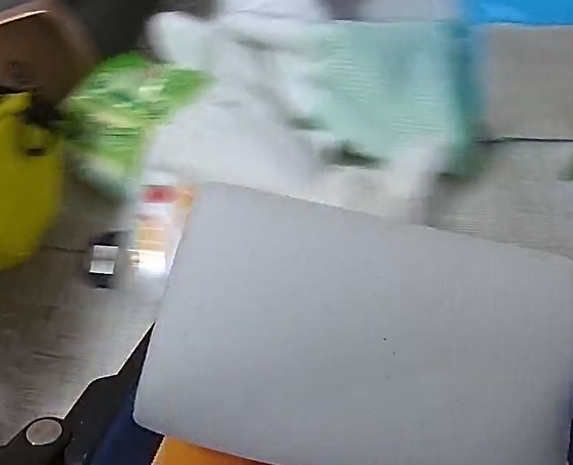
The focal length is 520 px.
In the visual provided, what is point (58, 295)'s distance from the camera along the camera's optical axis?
0.612 feet

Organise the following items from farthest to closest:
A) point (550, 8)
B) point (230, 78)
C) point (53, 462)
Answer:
point (230, 78)
point (550, 8)
point (53, 462)

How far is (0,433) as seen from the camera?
161 millimetres

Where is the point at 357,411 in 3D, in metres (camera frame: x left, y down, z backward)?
(-0.012, 0.031, -0.086)

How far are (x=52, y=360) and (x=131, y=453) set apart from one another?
105mm

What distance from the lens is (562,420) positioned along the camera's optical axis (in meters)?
0.08

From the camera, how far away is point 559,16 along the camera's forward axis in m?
0.12

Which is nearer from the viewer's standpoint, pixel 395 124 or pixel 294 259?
pixel 294 259

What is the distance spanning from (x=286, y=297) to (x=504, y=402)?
0.04 metres

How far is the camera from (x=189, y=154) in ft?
0.55

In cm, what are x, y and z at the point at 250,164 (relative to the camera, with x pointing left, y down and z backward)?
(1.1, -2.1, -15.8)

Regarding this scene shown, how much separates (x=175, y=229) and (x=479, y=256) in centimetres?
10.2

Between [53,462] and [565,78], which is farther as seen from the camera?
[565,78]

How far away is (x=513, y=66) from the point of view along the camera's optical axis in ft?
0.46

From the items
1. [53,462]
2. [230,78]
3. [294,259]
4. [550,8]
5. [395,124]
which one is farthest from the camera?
[230,78]

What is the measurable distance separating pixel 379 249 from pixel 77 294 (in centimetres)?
13.3

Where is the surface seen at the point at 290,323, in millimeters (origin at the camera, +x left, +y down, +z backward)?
(0, 16, -92)

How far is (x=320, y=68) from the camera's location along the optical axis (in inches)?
6.87

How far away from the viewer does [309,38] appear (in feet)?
0.57

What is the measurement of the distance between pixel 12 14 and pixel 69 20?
0.03 m

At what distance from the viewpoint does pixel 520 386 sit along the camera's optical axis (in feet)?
0.28

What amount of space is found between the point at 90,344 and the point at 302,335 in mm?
111

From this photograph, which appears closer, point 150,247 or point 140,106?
point 150,247
